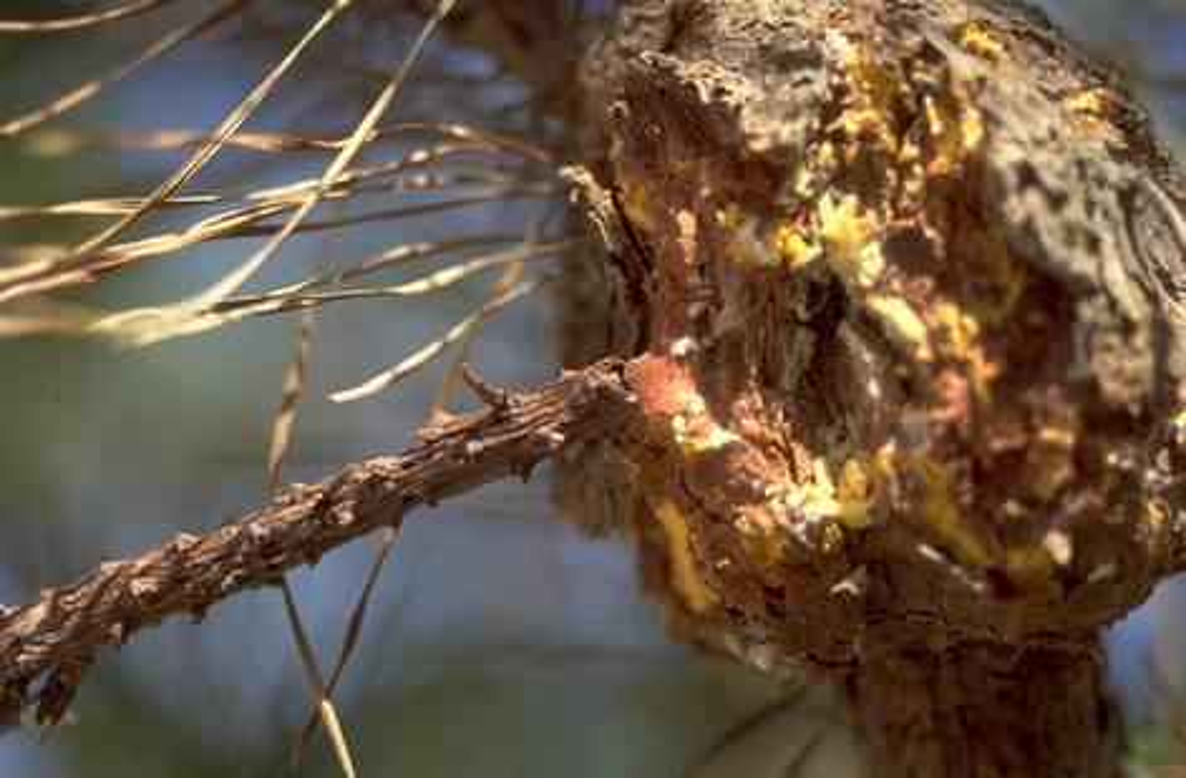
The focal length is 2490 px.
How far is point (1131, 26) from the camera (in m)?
0.240
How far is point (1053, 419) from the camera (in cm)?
15.4
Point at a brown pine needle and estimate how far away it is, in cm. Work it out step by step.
Position in the image: (300, 142)
Endpoints: (59, 132), (552, 157)
Apparent size = sqrt((552 - 59)^2 + (157 - 132)^2) = 494 px
Actual size: about 4.0 cm
Distance from the camera = focal length * actual size / apparent size = 2490 * 4.0 / 494 = 20.2 cm
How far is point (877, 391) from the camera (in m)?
0.161
